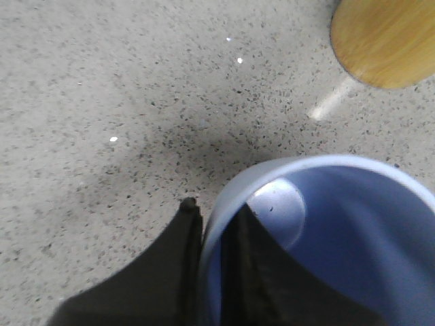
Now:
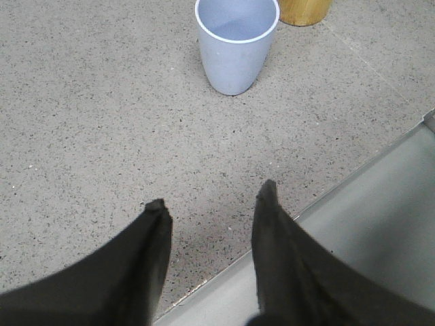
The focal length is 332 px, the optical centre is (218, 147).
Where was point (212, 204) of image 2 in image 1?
out of view
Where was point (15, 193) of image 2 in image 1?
out of view
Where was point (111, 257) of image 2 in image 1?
on the gripper
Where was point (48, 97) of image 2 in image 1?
out of view
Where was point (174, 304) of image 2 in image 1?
out of view
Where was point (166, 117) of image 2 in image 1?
hidden
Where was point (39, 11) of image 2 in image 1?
out of view
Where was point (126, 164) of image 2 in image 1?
out of view
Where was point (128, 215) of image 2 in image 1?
out of view
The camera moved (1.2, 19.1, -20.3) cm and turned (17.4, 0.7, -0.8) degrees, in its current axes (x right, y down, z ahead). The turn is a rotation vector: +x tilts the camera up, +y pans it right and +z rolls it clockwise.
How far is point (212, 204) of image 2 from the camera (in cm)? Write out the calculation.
Same point in image 1: out of view, so can't triangulate
Estimated depth ≈ 34.1 cm
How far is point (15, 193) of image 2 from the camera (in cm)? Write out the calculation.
Same point in image 1: out of view, so can't triangulate
Estimated depth ≈ 34.3 cm
